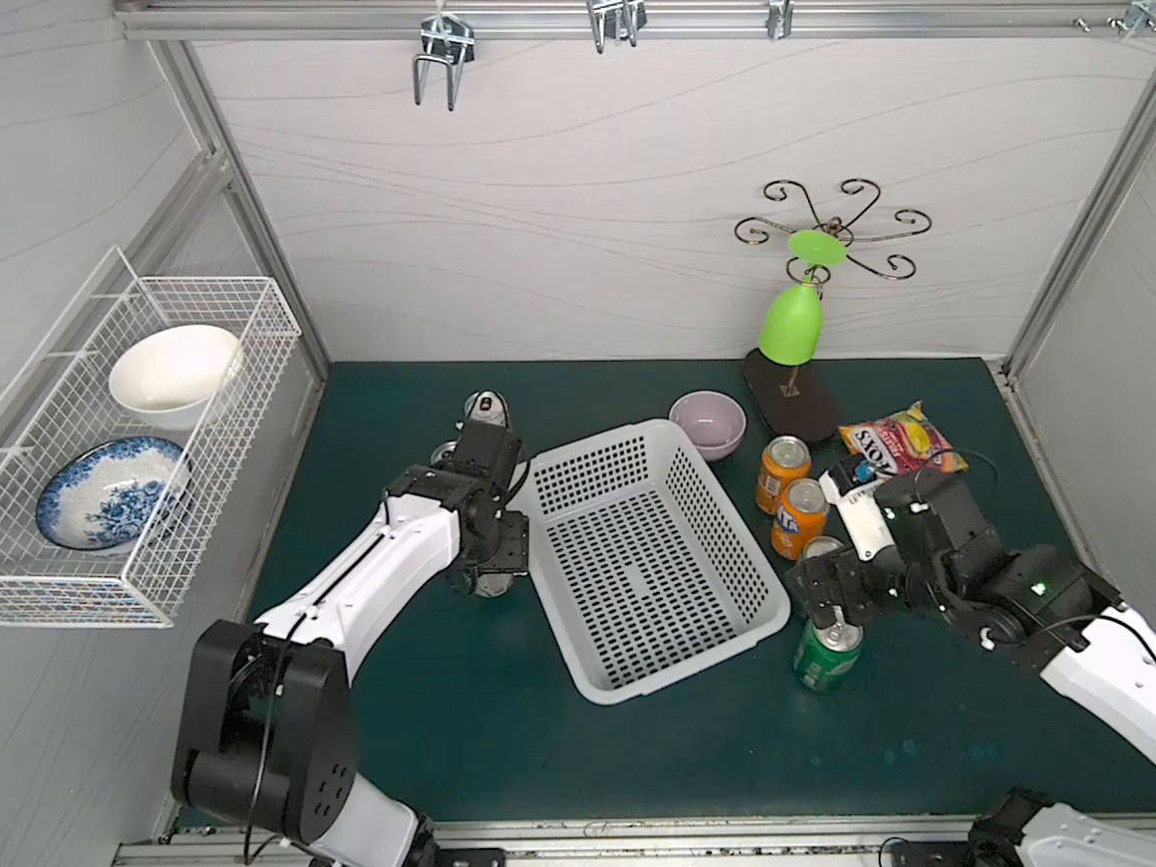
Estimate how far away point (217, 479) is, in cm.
67.0
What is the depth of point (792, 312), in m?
0.99
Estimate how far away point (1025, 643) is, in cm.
50.2
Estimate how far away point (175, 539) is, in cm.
60.5
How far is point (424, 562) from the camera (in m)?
0.58
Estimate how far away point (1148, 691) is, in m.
0.47
